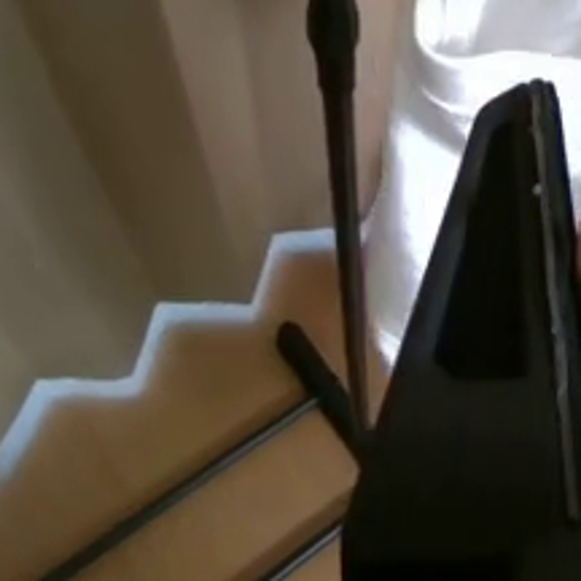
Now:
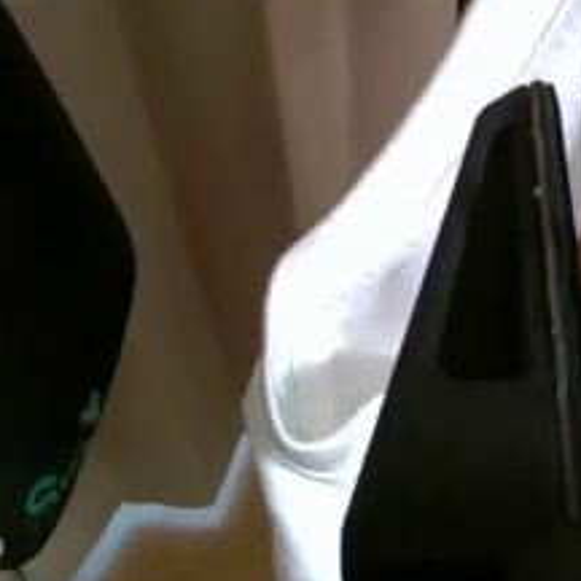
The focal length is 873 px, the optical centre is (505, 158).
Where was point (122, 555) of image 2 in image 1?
[43, 428]
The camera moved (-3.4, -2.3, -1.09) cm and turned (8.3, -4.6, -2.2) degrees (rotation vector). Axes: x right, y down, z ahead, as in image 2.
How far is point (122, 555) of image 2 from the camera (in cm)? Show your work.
Match in image 1: (43, 428)
Lens distortion: too large to triangulate
Depth ≈ 114.4 cm
